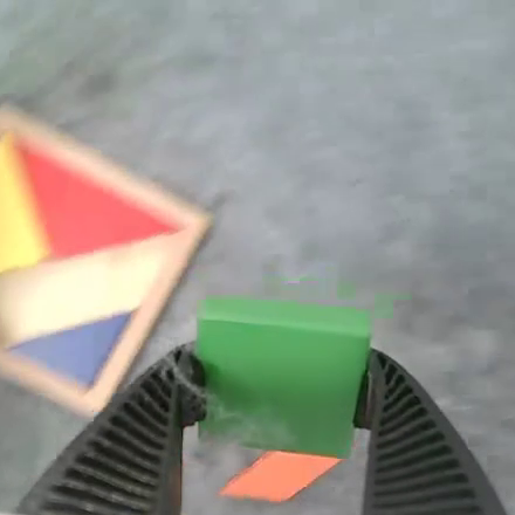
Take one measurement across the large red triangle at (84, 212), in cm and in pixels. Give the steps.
Physical size: about 4.4 cm
Edge pixels: (61, 256), (100, 183)
Size in pixels = sqrt((100 - 61)^2 + (256 - 183)^2) = 83 px
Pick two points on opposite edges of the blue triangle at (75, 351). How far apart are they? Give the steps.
Physical size: about 3.0 cm
Edge pixels: (69, 329), (85, 385)
Size in pixels = sqrt((85 - 69)^2 + (385 - 329)^2) = 58 px
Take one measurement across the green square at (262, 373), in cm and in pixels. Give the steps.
Physical size: about 3.5 cm
Edge pixels: (205, 368), (359, 384)
Size in pixels = sqrt((359 - 205)^2 + (384 - 368)^2) = 155 px
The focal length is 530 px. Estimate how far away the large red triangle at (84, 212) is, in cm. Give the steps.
Depth = focal length * physical size / size in pixels = 530 * 4.4 / 83 = 28.1 cm
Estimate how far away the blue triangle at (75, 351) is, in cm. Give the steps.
Depth = focal length * physical size / size in pixels = 530 * 3.0 / 58 = 27.4 cm
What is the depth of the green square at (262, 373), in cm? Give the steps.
Depth = focal length * physical size / size in pixels = 530 * 3.5 / 155 = 12.0 cm
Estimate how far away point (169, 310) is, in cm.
28.7
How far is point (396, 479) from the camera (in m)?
0.090
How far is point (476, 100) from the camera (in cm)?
32.4
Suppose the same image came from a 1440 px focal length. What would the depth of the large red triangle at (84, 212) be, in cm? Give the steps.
Depth = focal length * physical size / size in pixels = 1440 * 4.4 / 83 = 76.3 cm
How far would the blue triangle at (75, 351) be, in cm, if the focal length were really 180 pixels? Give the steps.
Depth = focal length * physical size / size in pixels = 180 * 3.0 / 58 = 9.3 cm
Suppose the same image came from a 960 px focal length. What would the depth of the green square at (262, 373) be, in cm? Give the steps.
Depth = focal length * physical size / size in pixels = 960 * 3.5 / 155 = 21.7 cm
